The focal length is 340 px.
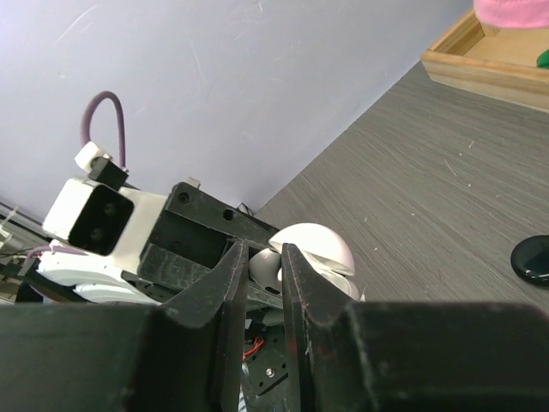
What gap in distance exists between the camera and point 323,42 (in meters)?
0.61

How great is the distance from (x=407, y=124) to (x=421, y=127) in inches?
1.11

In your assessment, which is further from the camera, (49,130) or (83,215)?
(49,130)

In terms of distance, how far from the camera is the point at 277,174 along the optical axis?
2.404 ft

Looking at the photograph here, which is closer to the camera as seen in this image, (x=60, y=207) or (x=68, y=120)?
(x=60, y=207)

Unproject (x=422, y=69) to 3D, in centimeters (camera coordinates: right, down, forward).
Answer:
(27.1, -24.9, 59.4)

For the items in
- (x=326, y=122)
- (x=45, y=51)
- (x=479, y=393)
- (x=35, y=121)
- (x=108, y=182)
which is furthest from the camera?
(x=326, y=122)

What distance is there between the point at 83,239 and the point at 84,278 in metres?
0.28

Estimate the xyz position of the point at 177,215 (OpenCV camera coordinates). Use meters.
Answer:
(-0.063, 0.003, 0.228)

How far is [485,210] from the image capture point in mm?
371

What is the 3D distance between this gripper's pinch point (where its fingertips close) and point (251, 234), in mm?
61

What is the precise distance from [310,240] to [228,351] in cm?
9.8

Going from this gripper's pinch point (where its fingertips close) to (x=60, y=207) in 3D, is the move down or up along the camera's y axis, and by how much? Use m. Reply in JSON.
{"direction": "up", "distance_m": 0.019}

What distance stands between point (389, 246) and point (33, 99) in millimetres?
602

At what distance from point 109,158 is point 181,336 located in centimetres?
20.5

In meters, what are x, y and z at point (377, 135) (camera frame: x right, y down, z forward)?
(0.183, -0.128, 0.574)

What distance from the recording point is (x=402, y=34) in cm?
64.1

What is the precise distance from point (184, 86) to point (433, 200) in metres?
0.45

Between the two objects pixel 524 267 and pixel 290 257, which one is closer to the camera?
pixel 290 257

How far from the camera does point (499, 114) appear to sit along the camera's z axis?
0.43m

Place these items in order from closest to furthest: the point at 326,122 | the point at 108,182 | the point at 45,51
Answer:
the point at 108,182, the point at 45,51, the point at 326,122

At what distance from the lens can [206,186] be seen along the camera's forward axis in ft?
2.32

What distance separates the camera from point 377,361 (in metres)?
0.03

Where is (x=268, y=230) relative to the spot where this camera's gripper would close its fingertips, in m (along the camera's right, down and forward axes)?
(0.002, -0.005, 0.059)

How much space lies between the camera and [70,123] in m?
0.58

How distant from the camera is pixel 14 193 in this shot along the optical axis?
2.046 feet

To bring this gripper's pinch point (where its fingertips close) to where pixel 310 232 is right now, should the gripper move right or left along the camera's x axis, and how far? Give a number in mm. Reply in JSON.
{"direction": "right", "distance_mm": 22}
